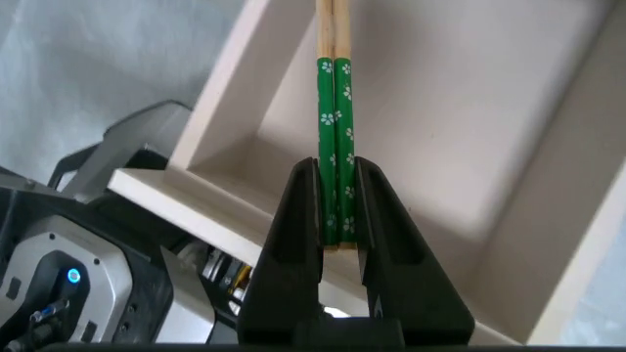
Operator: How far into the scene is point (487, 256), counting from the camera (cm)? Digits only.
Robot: 37.9
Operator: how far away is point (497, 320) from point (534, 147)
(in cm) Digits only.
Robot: 21.1
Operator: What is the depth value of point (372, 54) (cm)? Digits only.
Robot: 42.2
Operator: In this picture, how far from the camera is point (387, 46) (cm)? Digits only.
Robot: 41.9
